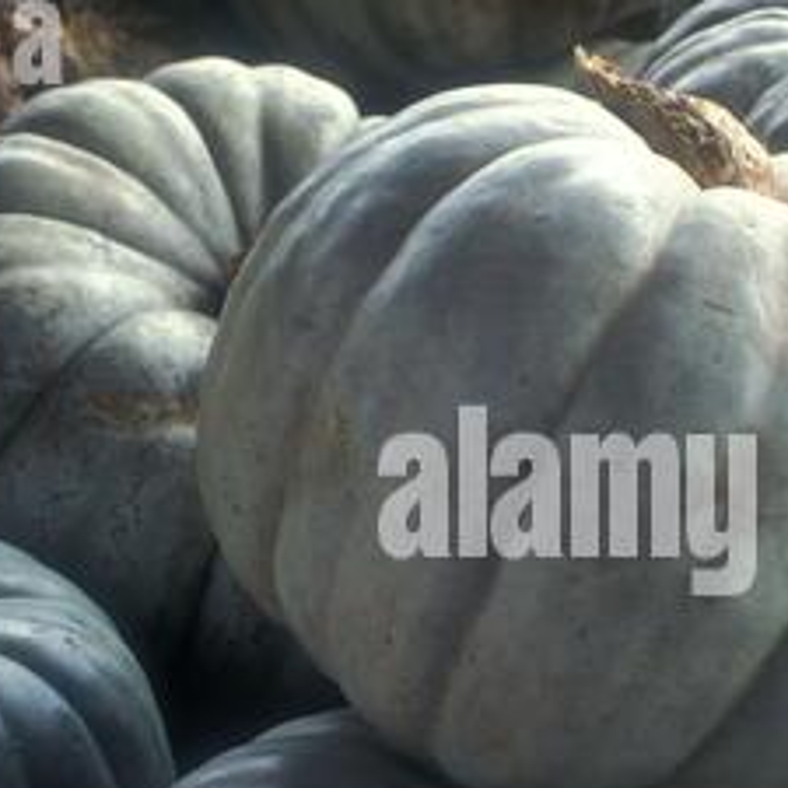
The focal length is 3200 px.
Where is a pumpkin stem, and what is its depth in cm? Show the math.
Location: (681, 127)
Opposite edges: (576, 64), (772, 183)
Span in pixels = sqrt((772 - 576)^2 + (183 - 64)^2) = 229 px
Physical span ≈ 8.2 cm
Depth = focal length * physical span / span in pixels = 3200 * 8.2 / 229 = 114.6 cm
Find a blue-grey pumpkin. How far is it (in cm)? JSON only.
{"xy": [677, 355], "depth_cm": 103.8}
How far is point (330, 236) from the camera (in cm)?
110.5
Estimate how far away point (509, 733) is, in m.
1.062
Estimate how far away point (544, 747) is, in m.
1.065
